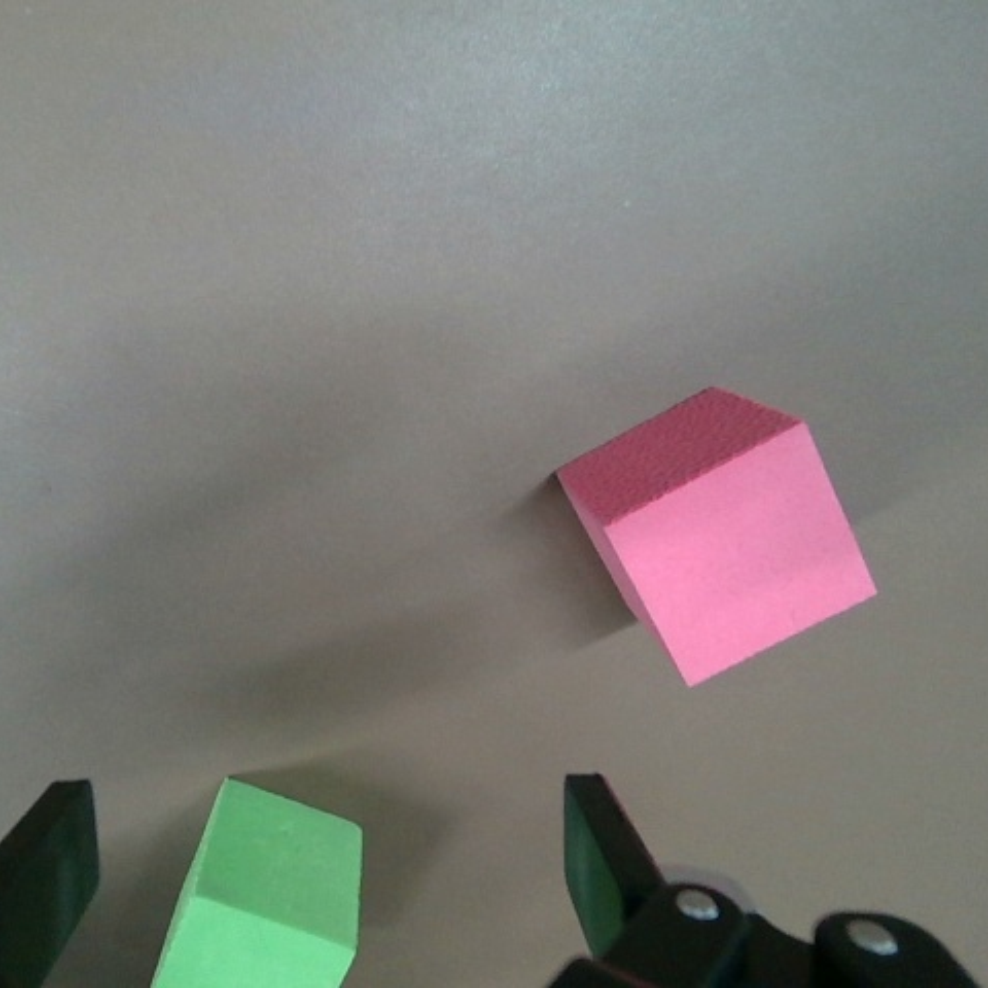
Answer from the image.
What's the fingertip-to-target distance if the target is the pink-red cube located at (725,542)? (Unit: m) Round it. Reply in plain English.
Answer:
Right now, the pink-red cube located at (725,542) is 0.13 meters from the gripper tips.
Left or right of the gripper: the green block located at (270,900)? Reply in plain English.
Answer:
To line up with the green block located at (270,900), the gripper must shift left.
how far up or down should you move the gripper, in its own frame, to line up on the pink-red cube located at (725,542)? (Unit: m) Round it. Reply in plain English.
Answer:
In the tool frame, the vertical correction needed to align with the pink-red cube located at (725,542) is 0.04 meters up.
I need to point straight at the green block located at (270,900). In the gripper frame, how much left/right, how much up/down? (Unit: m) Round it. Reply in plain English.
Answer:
In the gripper's own frame, pointing the fingers straight at the green block located at (270,900) calls for a shift of 0.03 meters left and 0.09 meters down.
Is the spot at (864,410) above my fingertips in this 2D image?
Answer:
Yes.
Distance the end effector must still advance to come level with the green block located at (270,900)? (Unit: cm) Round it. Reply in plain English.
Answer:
The forward distance from the fingertips along the tool axis to the green block located at (270,900) is 9 centimeters.
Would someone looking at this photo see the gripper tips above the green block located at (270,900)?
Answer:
Yes.
